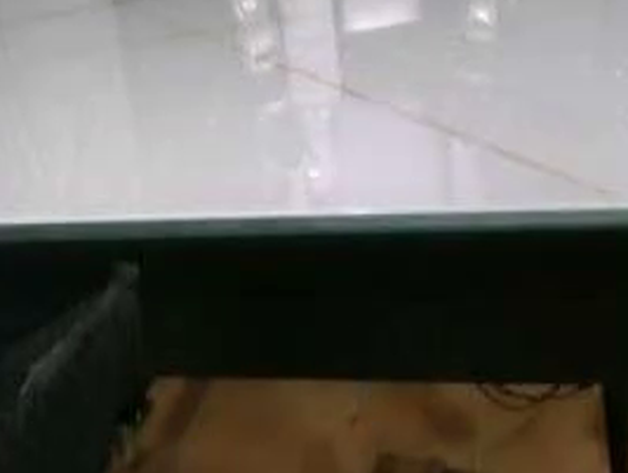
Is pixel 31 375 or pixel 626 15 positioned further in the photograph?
pixel 626 15

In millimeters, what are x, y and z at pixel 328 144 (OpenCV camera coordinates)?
(6, -23, 260)

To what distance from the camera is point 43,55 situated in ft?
1.385

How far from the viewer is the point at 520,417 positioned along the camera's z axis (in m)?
1.432

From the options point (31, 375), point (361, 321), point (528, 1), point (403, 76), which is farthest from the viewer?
point (528, 1)

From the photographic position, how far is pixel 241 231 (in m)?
0.224

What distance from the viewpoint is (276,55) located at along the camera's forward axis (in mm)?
362

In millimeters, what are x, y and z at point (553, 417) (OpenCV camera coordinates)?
(466, 262, 1419)

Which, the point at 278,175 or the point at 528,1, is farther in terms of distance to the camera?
the point at 528,1

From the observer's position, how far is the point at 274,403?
5.171 ft

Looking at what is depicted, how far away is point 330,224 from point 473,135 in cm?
6.2

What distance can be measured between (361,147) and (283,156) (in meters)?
0.026

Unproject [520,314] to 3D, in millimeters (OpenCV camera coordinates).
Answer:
(59, 16, 209)

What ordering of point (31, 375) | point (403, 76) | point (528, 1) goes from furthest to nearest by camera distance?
1. point (528, 1)
2. point (403, 76)
3. point (31, 375)

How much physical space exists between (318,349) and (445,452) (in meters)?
1.215

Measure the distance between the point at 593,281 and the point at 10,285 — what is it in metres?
0.180

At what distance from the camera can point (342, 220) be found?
0.710 ft

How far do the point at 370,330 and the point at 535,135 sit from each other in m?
0.073

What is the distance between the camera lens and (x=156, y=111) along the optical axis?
31.9 cm

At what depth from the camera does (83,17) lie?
1.621ft

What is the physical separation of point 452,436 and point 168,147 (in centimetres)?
122.0

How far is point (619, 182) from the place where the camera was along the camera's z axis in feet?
0.676

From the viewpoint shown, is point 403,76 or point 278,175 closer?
point 278,175
